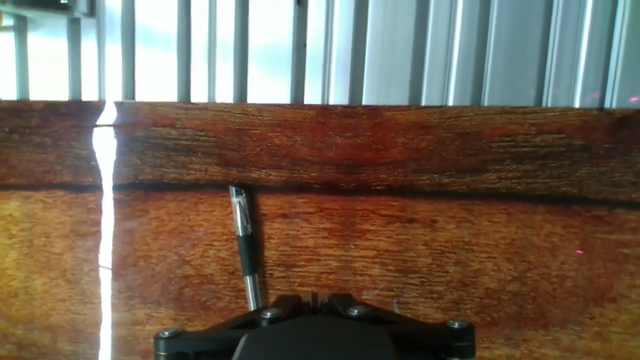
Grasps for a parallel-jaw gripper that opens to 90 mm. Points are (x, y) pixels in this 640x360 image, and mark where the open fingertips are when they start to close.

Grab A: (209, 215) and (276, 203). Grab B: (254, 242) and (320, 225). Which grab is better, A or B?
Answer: A

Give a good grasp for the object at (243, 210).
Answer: [[225, 248], [269, 244]]

